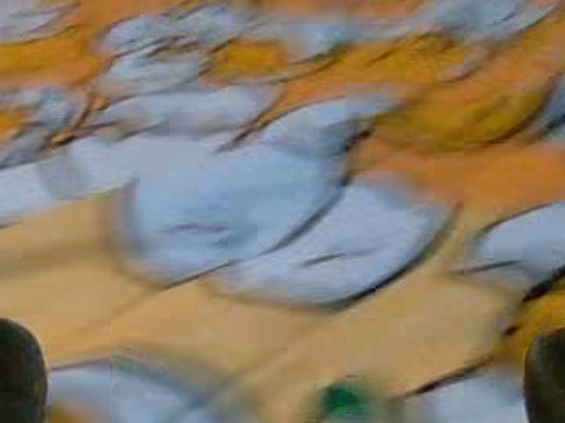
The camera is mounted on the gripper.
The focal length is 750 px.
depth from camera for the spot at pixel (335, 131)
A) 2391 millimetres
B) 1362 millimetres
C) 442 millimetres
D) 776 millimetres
C)
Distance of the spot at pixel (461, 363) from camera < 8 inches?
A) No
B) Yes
A)
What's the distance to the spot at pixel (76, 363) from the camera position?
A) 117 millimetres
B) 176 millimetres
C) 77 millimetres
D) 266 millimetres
D)
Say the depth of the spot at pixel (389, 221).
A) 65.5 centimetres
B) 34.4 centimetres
B)
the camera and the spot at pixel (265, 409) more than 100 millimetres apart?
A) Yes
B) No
A)
